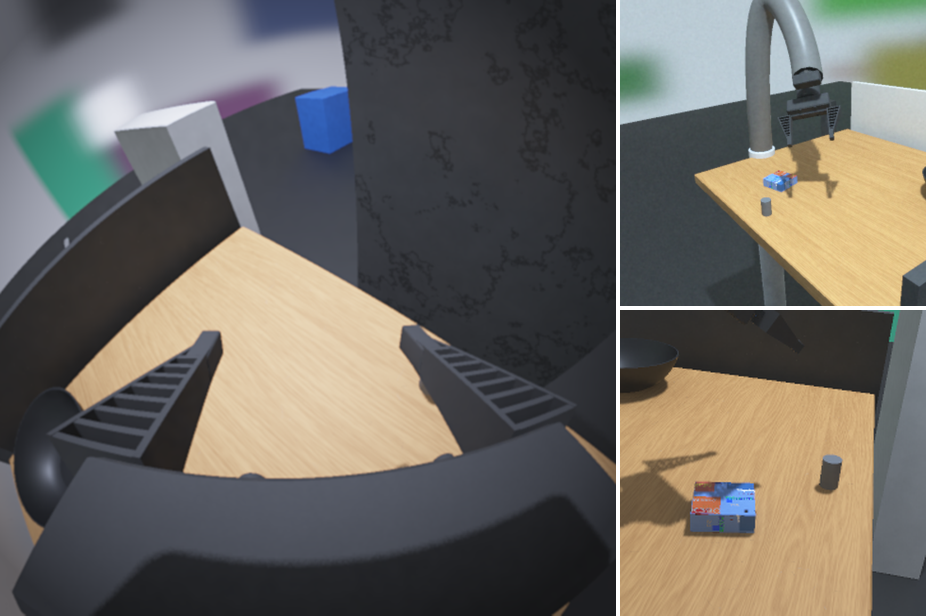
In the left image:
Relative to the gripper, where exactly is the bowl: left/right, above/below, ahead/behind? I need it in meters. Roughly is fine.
0.38 m left, then 0.23 m down, then 0.06 m forward
